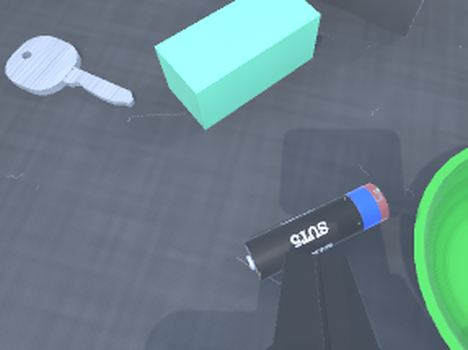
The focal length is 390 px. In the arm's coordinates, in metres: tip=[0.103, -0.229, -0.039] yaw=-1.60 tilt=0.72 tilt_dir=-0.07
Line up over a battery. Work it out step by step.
Battery: pixel (317, 230)
Spot straight below the gripper: (305, 280)
Gap right in the image ≈ 0.002 m
Gap up in the image ≈ 0.015 m
Image right, in the arm's axes = (cos(yaw), sin(yaw)) = (cos(-1.60), sin(-1.60)) = (-0.029, -1.000)
Image up, in the arm's axes = (-sin(yaw), cos(yaw)) = (1.000, -0.029)
Move = gap right × image right + gap up × image up = 0.002 × (-0.029, -1.000) + 0.015 × (1.000, -0.029) = (0.015, -0.002) m
Target = tip + move = (0.103, -0.229) + (0.015, -0.002) = (0.118, -0.231) m
Distance to move = √(0.015² + (-0.002)²) = 0.015 m
Already lined up (within 0.02 m)? 0.015 < 0.02, so yes
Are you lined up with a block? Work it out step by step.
Block: pixel (238, 51)
Spot straight below the gripper: (305, 280)
Gap right in the image ≈ -0.029 m
Gap up in the image ≈ 0.076 m
Image right, in the arm's axes = (cos(yaw), sin(yaw)) = (cos(-1.60), sin(-1.60)) = (-0.029, -1.000)
Image up, in the arm's axes = (-sin(yaw), cos(yaw)) = (1.000, -0.029)
Move = gap right × image right + gap up × image up = -0.029 × (-0.029, -1.000) + 0.076 × (1.000, -0.029) = (0.077, 0.027) m
Target = tip + move = (0.103, -0.229) + (0.077, 0.027) = (0.180, -0.202) m
Distance to move = √(0.077² + 0.027²) = 0.082 m
Lined up (within 0.02 m)? 0.082 ≥ 0.02, so no
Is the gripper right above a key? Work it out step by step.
Key: pixel (57, 70)
Spot straight below the gripper: (305, 280)
Gap right in the image ≈ -0.105 m
Gap up in the image ≈ 0.079 m
Image right, in the arm's axes = (cos(yaw), sin(yaw)) = (cos(-1.60), sin(-1.60)) = (-0.029, -1.000)
Image up, in the arm's axes = (-sin(yaw), cos(yaw)) = (1.000, -0.029)
Move = gap right × image right + gap up × image up = -0.105 × (-0.029, -1.000) + 0.079 × (1.000, -0.029) = (0.082, 0.103) m
Target = tip + move = (0.103, -0.229) + (0.082, 0.103) = (0.185, -0.126) m
Distance to move = √(0.082² + 0.103²) = 0.132 m
Lined up (within 0.02 m)? 0.132 ≥ 0.02, so no
